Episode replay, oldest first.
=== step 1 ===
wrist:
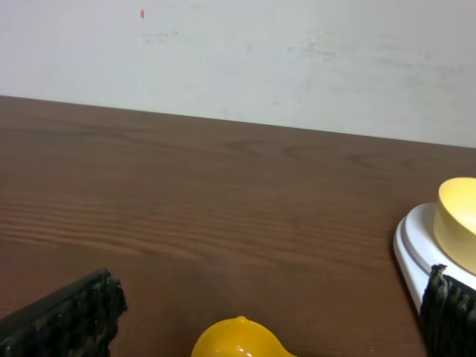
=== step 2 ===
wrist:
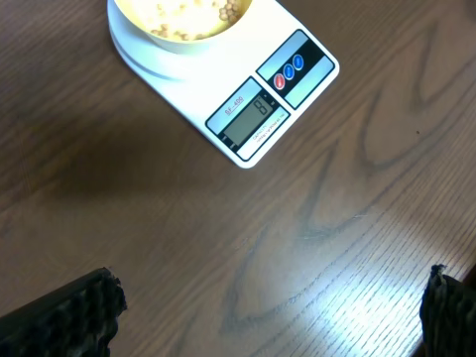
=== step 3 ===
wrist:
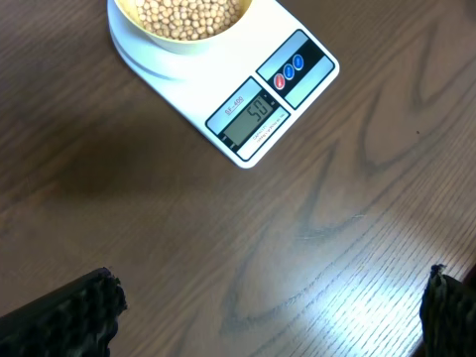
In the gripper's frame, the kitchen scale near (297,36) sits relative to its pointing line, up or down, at 2in up.
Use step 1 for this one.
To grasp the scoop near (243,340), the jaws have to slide left.
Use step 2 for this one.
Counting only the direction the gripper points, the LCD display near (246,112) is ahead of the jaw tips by 9in.
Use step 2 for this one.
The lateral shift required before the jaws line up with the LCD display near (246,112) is 1in to the left.
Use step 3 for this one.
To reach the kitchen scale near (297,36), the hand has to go right.
